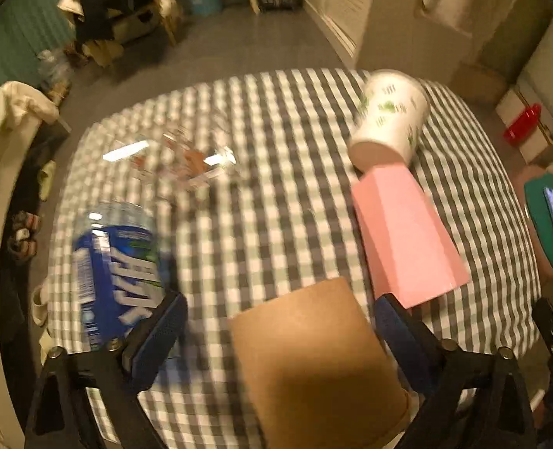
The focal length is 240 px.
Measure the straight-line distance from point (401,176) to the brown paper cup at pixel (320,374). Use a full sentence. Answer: Point (401,176) and the brown paper cup at pixel (320,374) sit about 13.3 centimeters from each other.
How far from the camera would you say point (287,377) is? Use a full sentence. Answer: From the lens, point (287,377) is about 9.2 centimeters away.
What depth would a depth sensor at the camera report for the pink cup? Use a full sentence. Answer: The range from the camera to the pink cup is 12.9 centimeters.
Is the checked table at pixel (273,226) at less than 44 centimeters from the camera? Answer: Yep.
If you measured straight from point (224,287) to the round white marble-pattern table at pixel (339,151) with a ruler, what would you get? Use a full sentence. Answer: I can't spot any round white marble-pattern table.
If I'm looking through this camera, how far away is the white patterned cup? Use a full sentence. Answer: The white patterned cup lies at roughly 15.5 centimeters from the camera.
